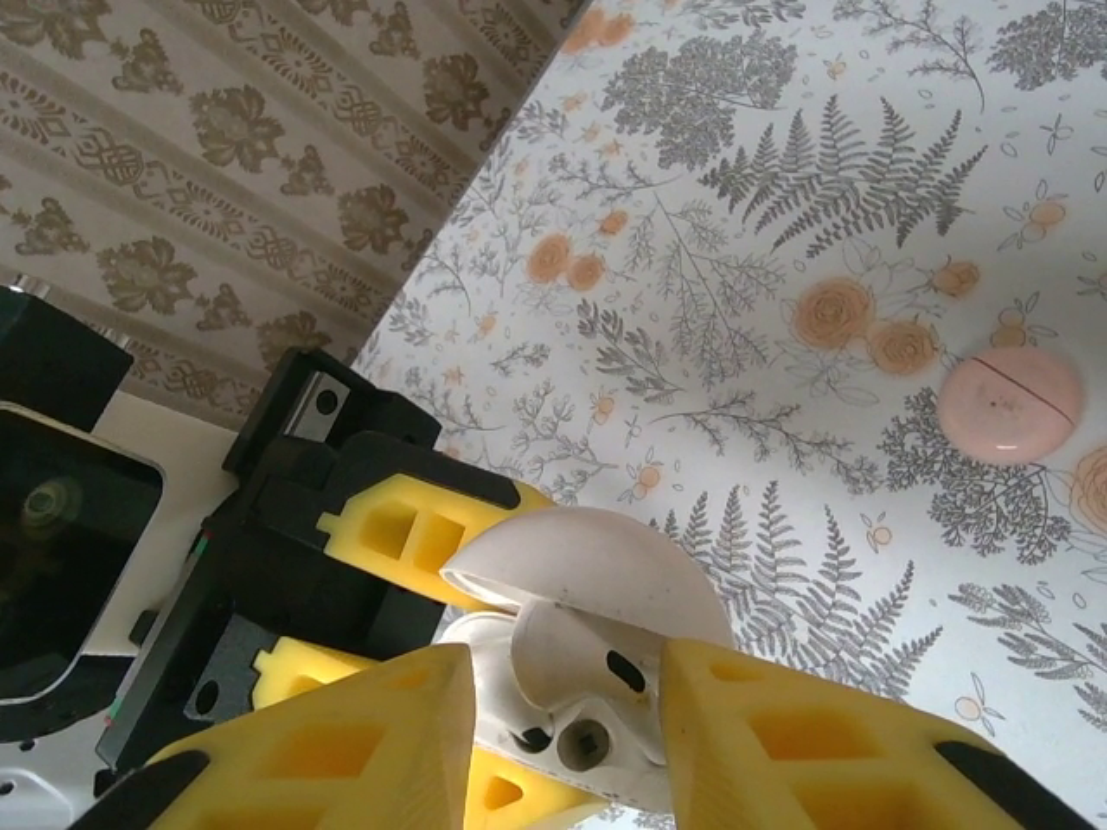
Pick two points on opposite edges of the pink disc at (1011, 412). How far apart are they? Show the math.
True size ≈ 4.9 cm
Endpoints: (1011, 346), (1011, 464)
Size in pixels = 464 - 346 = 118 px
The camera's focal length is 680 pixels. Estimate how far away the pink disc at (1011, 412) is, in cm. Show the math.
Distance = focal length × true size / size in pixels = 680 × 4.9 / 118 = 28.2 cm
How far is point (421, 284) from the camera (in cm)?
58.4
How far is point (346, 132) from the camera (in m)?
0.589
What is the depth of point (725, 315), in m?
0.387
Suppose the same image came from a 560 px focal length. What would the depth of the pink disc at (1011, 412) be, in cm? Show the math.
Distance = focal length × true size / size in pixels = 560 × 4.9 / 118 = 23.3 cm
